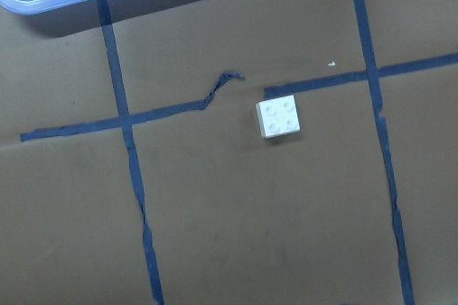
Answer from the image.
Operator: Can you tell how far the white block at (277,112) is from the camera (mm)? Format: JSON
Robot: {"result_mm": 377}
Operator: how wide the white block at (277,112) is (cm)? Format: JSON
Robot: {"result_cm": 3.4}
